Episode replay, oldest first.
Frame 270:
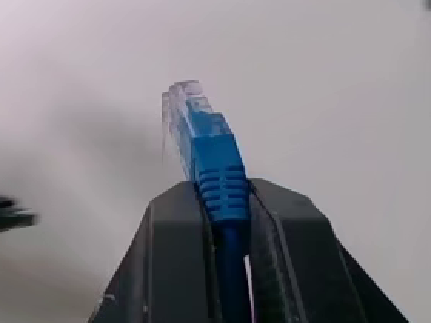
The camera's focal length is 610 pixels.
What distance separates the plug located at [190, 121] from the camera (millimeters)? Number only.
106
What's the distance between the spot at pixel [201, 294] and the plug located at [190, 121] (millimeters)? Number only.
44
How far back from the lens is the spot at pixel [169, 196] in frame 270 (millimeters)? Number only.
90
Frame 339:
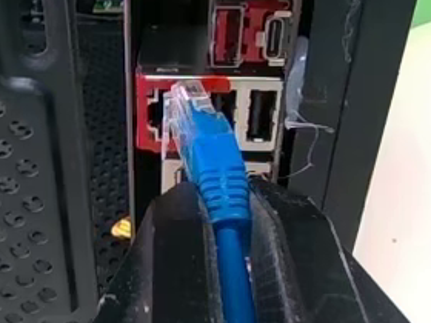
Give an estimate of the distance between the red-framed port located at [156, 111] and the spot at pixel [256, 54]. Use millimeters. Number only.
25
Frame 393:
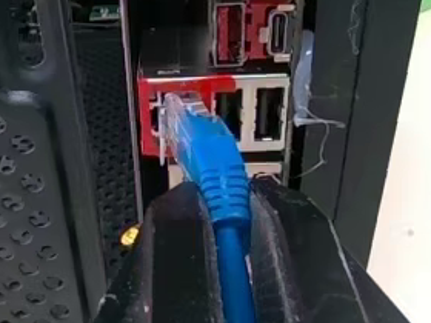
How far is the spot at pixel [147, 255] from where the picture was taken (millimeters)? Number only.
72
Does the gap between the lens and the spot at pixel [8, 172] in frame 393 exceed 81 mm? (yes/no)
yes
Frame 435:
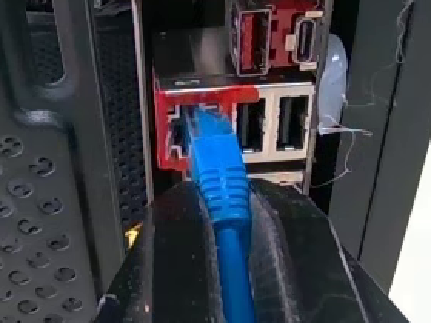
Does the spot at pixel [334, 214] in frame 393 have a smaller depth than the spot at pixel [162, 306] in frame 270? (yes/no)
no
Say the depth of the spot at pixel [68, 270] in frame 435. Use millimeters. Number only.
142
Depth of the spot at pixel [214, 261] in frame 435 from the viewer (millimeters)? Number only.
72
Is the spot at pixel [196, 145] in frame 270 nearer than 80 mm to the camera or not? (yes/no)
no
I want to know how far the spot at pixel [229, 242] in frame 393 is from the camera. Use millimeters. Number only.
87
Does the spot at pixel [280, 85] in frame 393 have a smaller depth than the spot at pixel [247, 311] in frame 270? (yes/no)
no
